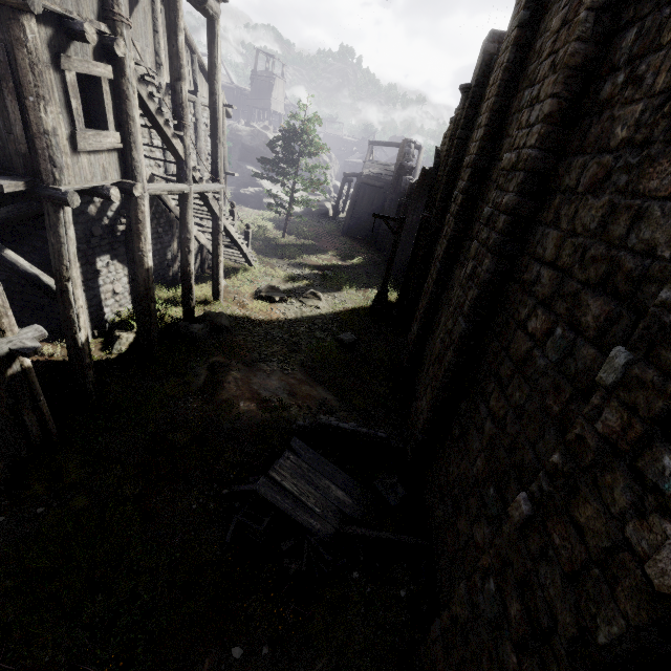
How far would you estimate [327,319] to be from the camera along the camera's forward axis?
51.4 ft

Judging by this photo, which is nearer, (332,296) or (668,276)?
(668,276)

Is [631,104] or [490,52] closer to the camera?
[631,104]

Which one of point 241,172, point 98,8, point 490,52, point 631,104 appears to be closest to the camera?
point 631,104

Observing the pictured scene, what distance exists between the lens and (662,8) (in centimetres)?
361

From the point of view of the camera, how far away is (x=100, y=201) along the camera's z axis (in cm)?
1005

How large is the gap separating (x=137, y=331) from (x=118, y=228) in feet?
12.2

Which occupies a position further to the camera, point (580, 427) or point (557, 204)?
point (557, 204)

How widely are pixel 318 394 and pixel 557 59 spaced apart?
369 inches

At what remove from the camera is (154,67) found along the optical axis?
441 inches

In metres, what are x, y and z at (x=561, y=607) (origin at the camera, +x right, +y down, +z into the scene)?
(1.71, 2.06, 2.54)

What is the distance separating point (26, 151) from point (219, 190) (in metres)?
6.94

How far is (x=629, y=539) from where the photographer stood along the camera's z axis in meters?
2.13

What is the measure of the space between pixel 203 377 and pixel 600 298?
9661mm

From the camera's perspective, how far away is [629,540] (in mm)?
2133

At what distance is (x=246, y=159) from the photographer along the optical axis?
35875 mm

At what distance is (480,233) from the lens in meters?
6.80

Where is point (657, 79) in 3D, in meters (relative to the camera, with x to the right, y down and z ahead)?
(3.30, -2.62, 3.43)

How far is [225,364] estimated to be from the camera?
10891mm

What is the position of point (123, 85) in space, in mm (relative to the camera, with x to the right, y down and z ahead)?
(-4689, -5523, 7410)

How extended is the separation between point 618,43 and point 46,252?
12776 millimetres

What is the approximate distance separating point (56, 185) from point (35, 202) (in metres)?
0.60

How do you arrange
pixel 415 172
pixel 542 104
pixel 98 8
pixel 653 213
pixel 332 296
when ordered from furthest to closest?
pixel 415 172
pixel 332 296
pixel 98 8
pixel 542 104
pixel 653 213
